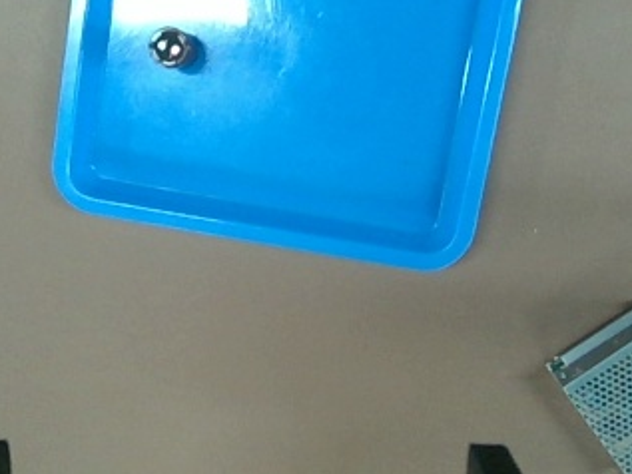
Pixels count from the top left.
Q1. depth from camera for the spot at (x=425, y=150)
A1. around 61.7 cm

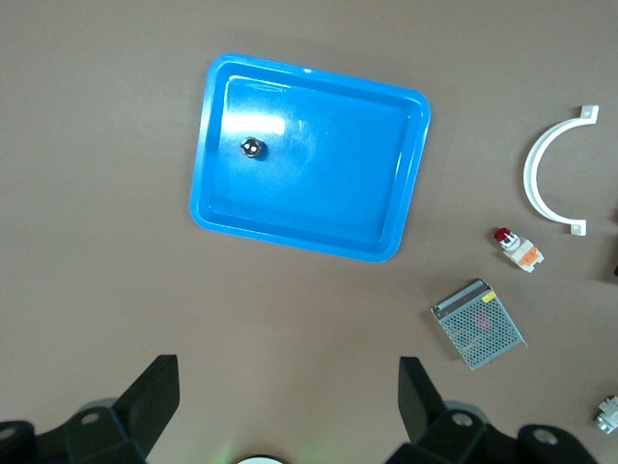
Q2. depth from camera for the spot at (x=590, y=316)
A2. around 63.9 cm

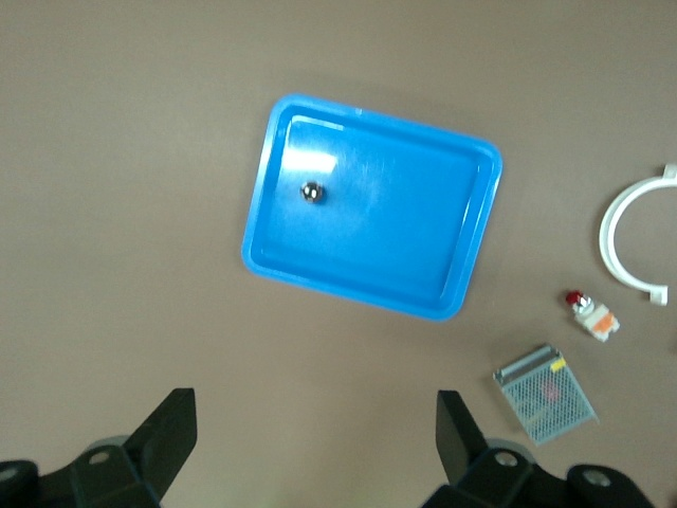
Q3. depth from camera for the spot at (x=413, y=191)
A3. around 60.7 cm

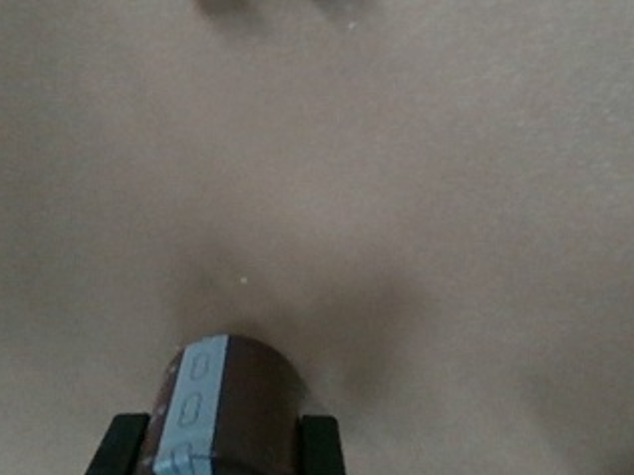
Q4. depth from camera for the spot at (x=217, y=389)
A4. around 14.4 cm

